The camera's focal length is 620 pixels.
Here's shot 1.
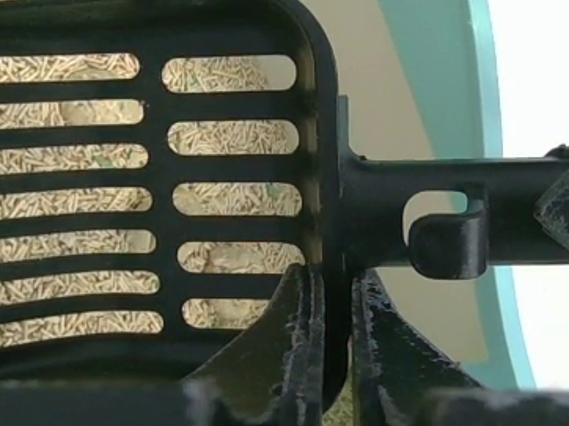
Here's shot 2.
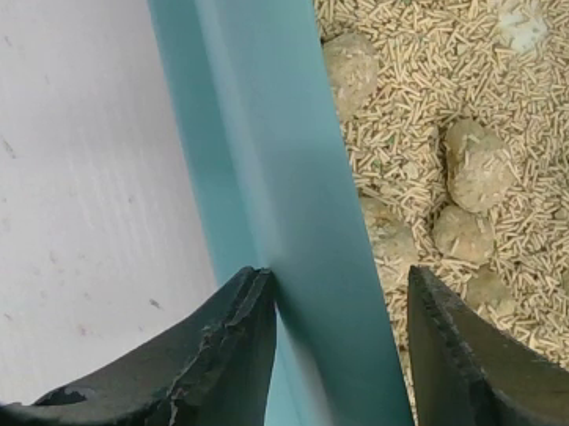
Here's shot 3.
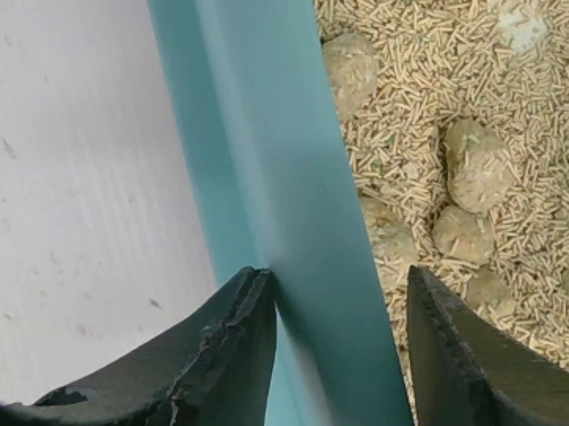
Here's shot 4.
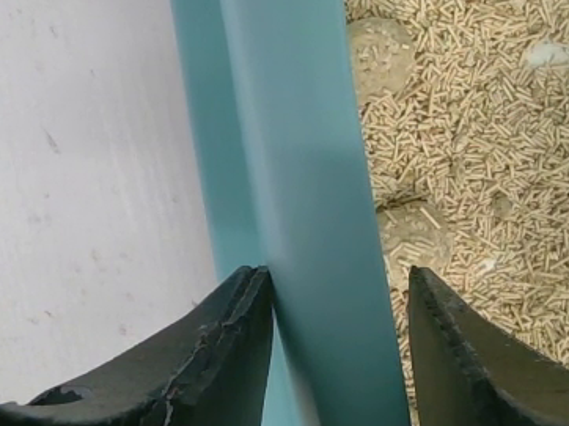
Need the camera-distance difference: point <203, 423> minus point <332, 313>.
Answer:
-0.020 meters
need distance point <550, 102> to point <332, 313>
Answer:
0.170 meters
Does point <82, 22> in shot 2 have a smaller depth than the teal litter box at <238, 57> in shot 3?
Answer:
no
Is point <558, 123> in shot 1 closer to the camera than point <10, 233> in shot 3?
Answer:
no
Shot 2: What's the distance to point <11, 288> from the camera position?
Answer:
0.277 meters
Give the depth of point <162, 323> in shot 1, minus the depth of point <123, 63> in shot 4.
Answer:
-0.079 meters
